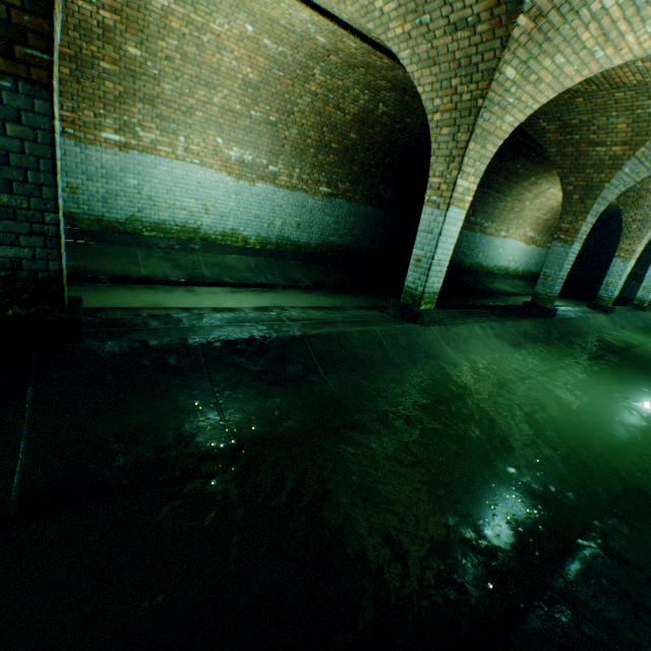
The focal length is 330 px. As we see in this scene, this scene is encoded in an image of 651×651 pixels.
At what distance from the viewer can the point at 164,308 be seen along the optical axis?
16.1ft

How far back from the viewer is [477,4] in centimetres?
358

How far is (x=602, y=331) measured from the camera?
9.42 m

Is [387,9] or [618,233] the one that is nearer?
[387,9]

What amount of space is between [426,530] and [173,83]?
26.7ft

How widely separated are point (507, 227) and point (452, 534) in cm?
1577

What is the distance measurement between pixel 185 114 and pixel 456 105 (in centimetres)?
533

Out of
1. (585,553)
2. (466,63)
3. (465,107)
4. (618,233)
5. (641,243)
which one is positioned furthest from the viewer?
(618,233)

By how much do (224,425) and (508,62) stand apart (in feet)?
16.6

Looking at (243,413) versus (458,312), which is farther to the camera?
(458,312)

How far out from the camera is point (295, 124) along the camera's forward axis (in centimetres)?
777

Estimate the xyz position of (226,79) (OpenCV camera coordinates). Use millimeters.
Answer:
(-1988, -4923, 6523)

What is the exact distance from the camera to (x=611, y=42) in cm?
394

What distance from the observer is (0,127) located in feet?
7.11

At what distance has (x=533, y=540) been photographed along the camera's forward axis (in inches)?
92.8

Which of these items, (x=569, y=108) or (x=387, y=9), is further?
(x=569, y=108)

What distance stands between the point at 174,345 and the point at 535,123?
875 cm

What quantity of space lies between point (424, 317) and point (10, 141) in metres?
5.10

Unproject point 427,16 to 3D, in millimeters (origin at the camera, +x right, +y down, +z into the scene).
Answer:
(1265, -3820, 4027)

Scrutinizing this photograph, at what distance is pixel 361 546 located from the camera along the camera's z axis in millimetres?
2066

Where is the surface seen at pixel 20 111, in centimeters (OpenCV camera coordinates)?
(-205, -144, 219)

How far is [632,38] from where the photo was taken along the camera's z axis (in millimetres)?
3930

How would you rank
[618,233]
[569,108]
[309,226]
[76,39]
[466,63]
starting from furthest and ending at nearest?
1. [618,233]
2. [309,226]
3. [569,108]
4. [76,39]
5. [466,63]
